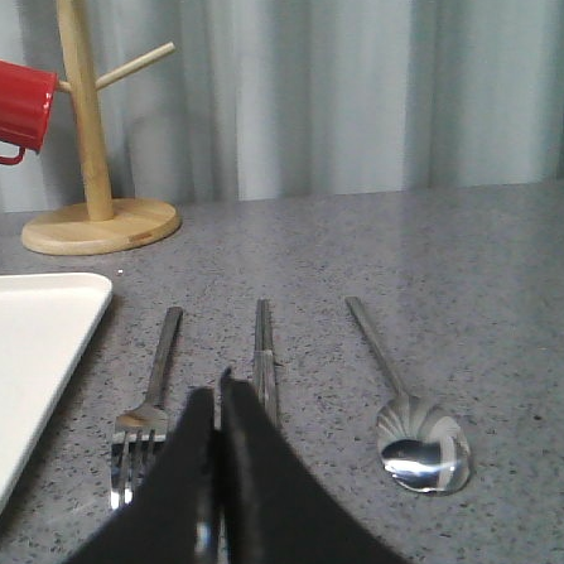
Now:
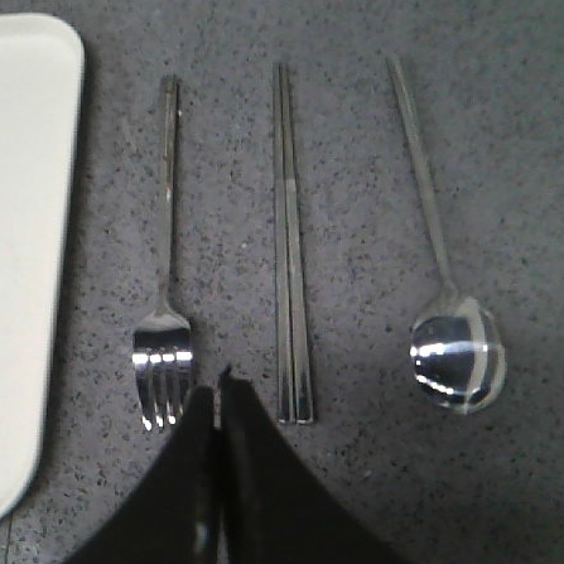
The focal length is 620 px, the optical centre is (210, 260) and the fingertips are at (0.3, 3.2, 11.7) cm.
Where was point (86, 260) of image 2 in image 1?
[83, 399]
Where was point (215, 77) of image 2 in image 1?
[211, 309]
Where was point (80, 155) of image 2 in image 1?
[93, 342]
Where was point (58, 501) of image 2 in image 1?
out of view
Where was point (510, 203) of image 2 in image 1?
[456, 367]
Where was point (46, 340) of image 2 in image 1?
[29, 439]
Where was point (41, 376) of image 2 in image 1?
[16, 462]
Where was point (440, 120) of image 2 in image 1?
[391, 327]
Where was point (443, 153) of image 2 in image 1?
[395, 342]
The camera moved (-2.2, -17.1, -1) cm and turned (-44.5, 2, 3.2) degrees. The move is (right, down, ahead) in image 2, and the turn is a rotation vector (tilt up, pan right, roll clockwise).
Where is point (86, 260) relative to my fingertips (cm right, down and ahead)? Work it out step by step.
Same point in image 1: (83, 399)
Lens distortion: small
Corrected for the turn = (83, 399) rotated by (44.5, -2, -3.2) degrees = (33, -116)
Shift in y = -116 − 260 = -376 px
Pixels from centre = -116 − 260 = -376 px
Depth = (focal length × move down − pixels from centre × move ahead) / shift = (620 × (-17.1) − (-376) × (-1)) / (-376) = (-10602 − 376) / (-376) = -10978 / (-376) = 29.2 cm
Right of the camera = (x − centre x) × depth / focal length = (86 − 210) × 29.2 / 620 = -5.8 cm
Down from the camera = (y − centre y) × depth / focal length = (260 − 260) × 29.2 / 620 = 0.0 cm
From the fingertips = (right, down, depth) − fingertips = (-5.8, 0.0, 29.2) − (0.3, 3.2, 11.7) = (-6.1, -3.2, 17.5) cm
Between the fingers? no
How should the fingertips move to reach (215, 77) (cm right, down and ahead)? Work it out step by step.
Same point in image 1: (211, 309)
Lens distortion: small
Corrected for the turn = (211, 309) rotated by (44.5, -2, -3.2) degrees = (172, -259)
Shift in y = -259 − 77 = -336 px
Pixels from centre = -259 − 260 = -519 px
Depth = (focal length × move down − pixels from centre × move ahead) / shift = (620 × (-17.1) − (-519) × (-1)) / (-336) = (-10602 − 519) / (-336) = -11121 / (-336) = 33.1 cm
Right of the camera = (x − centre x) × depth / focal length = (215 − 210) × 33.1 / 620 = 0.3 cm
Down from the camera = (y − centre y) × depth / focal length = (77 − 260) × 33.1 / 620 = -9.8 cm
From the fingertips = (right, down, depth) − fingertips = (0.3, -9.8, 33.1) − (0.3, 3.2, 11.7) = (0.0, -13.0, 21.4) cm
Between the fingers? no
